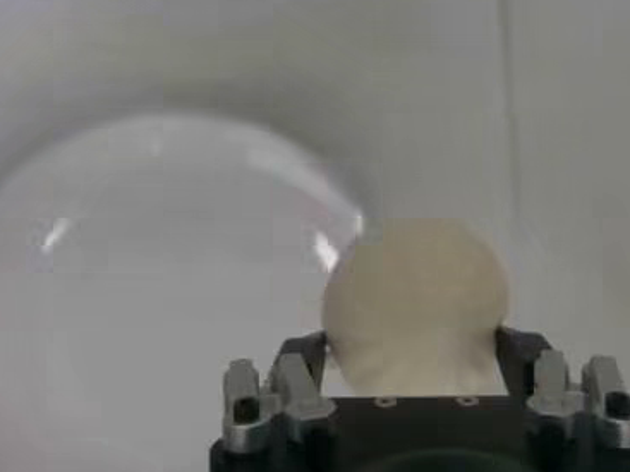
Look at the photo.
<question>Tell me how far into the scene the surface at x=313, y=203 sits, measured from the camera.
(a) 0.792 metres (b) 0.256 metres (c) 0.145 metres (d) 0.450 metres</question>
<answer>(d) 0.450 metres</answer>
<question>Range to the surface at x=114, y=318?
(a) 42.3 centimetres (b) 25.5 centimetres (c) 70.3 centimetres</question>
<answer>(a) 42.3 centimetres</answer>
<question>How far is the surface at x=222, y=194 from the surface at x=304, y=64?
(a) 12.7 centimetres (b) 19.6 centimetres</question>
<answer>(a) 12.7 centimetres</answer>
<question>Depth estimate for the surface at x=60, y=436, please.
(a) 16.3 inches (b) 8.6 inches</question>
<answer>(a) 16.3 inches</answer>
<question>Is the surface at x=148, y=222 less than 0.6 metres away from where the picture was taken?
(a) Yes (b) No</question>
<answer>(a) Yes</answer>
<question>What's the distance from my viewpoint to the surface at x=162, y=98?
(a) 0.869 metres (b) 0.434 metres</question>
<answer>(b) 0.434 metres</answer>
